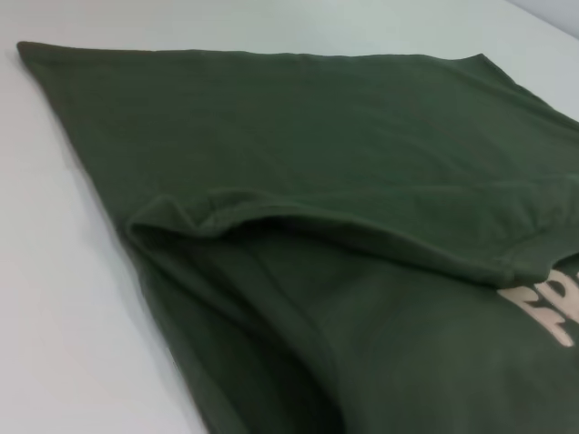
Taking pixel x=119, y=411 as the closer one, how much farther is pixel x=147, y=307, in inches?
Depth difference is 1.6 inches.
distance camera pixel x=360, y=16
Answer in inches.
Its depth is about 27.3 inches.
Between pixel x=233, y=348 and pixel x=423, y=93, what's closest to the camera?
Pixel x=233, y=348.
